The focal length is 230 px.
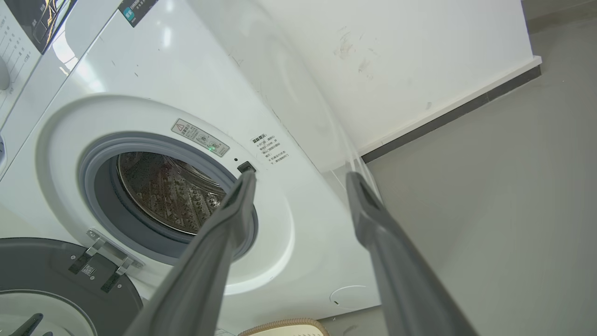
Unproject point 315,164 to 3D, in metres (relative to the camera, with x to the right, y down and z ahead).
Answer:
(0.026, -0.002, 0.332)

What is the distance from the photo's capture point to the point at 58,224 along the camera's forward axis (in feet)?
1.46

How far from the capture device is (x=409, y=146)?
91.9 centimetres

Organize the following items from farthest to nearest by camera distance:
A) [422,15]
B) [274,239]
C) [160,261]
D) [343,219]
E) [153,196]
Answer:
[422,15] > [153,196] > [160,261] > [274,239] > [343,219]

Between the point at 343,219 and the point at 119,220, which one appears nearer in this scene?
the point at 343,219

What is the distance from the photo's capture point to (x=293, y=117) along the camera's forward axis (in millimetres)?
351

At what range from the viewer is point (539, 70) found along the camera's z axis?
745 millimetres

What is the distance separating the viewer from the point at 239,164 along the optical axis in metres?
0.35

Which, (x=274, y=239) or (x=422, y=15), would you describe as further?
(x=422, y=15)

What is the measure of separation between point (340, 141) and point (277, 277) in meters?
0.37

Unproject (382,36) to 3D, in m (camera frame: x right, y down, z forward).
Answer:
(0.278, -0.424, 0.748)

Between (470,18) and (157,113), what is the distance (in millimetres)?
910

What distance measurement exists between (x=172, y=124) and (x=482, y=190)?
737 mm

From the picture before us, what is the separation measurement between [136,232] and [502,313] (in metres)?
0.75

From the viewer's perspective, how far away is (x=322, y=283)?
482 millimetres

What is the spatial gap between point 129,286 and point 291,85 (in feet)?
1.82

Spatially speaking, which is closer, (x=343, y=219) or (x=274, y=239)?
(x=343, y=219)

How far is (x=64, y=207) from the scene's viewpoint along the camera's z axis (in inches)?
17.34

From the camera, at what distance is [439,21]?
0.71 meters

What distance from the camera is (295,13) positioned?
73.9cm

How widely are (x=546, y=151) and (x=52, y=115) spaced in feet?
3.36

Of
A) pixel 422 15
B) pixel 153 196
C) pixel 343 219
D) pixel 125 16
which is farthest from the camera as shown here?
pixel 422 15

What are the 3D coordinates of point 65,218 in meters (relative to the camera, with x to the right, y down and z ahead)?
(-0.470, 0.108, 0.447)
